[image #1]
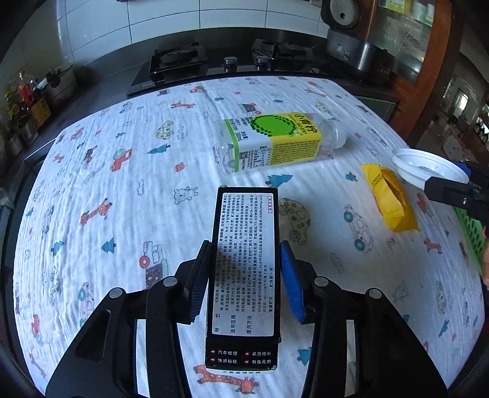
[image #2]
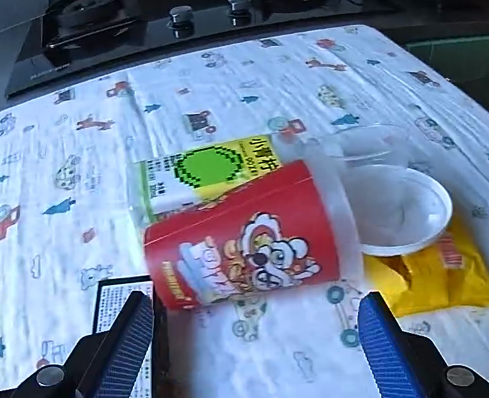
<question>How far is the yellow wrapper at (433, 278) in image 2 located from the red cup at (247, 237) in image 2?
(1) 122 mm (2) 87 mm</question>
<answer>1</answer>
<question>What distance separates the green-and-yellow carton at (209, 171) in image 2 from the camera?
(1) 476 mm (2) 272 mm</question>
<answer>2</answer>
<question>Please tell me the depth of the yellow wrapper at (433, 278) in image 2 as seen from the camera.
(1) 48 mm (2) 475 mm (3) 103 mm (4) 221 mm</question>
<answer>4</answer>
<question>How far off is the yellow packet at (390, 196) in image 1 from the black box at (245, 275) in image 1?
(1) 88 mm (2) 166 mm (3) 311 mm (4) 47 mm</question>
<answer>2</answer>
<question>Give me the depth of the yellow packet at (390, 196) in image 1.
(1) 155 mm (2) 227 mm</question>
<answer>1</answer>
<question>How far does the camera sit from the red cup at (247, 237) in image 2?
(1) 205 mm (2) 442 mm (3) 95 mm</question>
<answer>1</answer>
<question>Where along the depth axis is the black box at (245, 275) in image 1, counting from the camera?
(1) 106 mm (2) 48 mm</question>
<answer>1</answer>
